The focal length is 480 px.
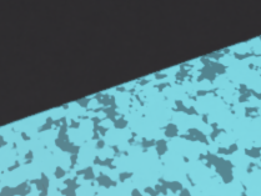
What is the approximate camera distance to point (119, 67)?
107.9cm

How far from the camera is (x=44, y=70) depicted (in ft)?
3.48

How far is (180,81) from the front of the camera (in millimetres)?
270

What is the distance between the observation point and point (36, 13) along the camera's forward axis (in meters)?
1.16

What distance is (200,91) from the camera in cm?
26.7

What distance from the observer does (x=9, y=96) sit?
3.338 feet
